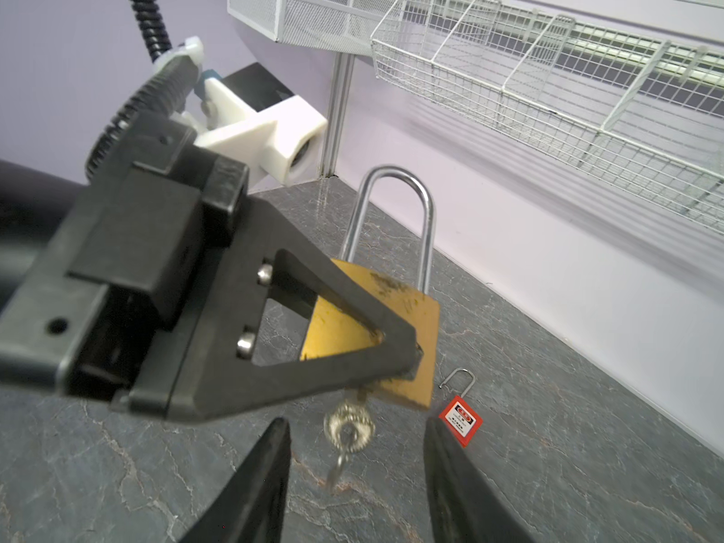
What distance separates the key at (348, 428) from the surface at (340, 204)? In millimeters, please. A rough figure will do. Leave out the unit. 622
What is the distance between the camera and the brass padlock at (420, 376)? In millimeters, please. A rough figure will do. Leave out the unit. 125
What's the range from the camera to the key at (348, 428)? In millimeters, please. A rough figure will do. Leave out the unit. 114
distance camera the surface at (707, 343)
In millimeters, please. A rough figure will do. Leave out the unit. 444
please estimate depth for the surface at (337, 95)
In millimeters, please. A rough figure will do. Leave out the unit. 728
